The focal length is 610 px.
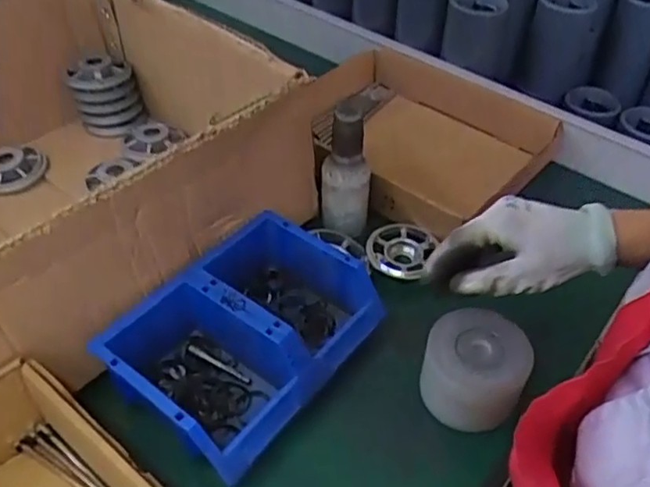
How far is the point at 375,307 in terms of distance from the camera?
57.5 centimetres

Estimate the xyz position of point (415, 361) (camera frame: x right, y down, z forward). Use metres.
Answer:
(0.086, 0.112, 0.578)

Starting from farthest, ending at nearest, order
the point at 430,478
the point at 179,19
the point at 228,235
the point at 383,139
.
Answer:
the point at 383,139 > the point at 179,19 > the point at 228,235 > the point at 430,478

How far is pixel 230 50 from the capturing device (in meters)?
0.65

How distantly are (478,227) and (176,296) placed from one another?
0.27 metres

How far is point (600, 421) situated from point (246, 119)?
0.39m

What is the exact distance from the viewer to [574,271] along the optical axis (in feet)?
1.49

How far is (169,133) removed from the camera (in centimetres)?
78.0

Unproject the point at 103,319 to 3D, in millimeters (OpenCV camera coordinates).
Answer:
(-186, 64, 529)

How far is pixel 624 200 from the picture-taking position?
797 mm

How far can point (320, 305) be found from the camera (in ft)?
2.06

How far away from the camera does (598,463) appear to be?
270mm

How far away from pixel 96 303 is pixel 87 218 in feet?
0.27

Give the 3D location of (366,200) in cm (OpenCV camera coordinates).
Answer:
(4.4, -4.6, 66.1)

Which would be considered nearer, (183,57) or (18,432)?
(18,432)

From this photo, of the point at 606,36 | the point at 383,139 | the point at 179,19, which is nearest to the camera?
the point at 179,19

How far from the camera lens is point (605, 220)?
1.517 ft

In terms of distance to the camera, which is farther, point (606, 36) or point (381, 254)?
point (606, 36)

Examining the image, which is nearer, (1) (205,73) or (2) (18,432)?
(2) (18,432)

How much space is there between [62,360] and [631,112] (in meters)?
0.81

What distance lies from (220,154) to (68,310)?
0.18 m

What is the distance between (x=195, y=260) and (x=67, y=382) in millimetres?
148

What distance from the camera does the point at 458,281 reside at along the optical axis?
0.47 m
